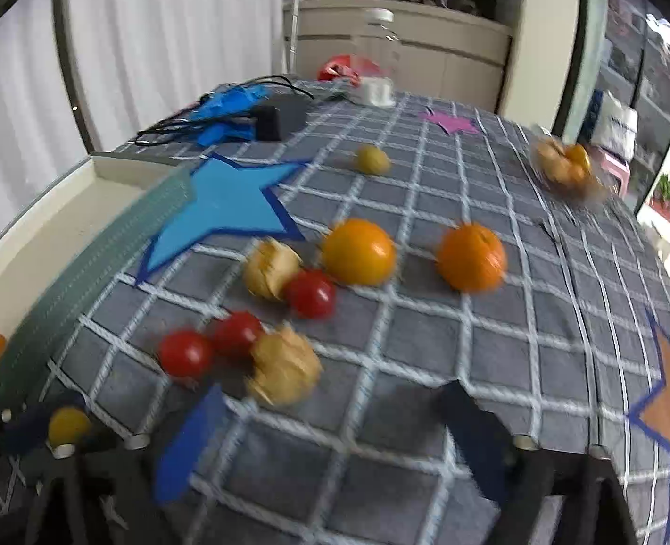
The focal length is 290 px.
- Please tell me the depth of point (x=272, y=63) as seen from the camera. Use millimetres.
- Roughly 1234 millimetres.
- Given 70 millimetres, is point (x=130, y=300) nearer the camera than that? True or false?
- False.
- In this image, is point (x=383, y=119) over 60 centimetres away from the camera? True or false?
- False.
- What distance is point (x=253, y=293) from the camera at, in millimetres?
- I'd estimate 136 millimetres.
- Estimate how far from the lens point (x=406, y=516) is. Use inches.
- It's roughly 3.0 inches from the lens.
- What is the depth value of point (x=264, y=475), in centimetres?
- Estimated at 8.7 centimetres.
